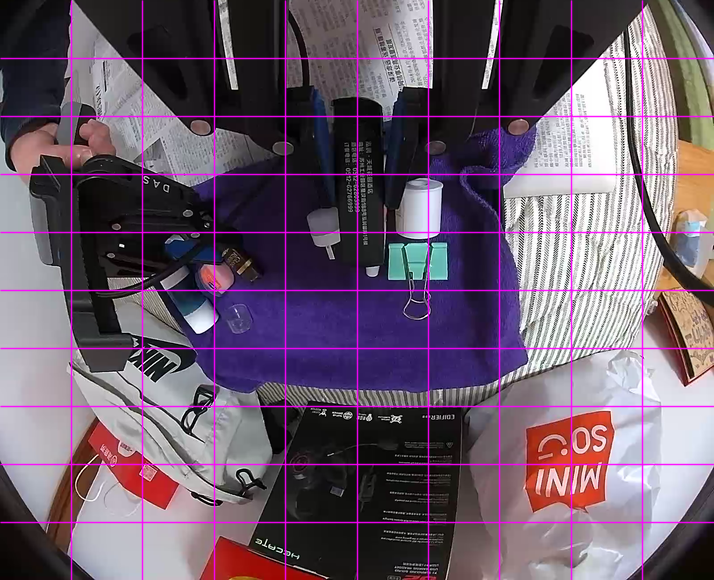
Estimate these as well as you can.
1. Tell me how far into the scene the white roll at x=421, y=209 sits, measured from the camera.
Around 15.2 cm.
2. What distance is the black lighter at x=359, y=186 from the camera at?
Around 11.4 cm.
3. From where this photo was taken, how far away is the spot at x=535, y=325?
Around 21.4 cm.
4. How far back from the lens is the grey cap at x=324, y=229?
Around 17.9 cm.
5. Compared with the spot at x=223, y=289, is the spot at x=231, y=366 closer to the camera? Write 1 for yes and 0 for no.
0
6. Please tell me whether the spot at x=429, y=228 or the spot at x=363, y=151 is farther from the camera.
The spot at x=429, y=228.
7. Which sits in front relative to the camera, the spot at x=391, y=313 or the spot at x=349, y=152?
The spot at x=349, y=152.
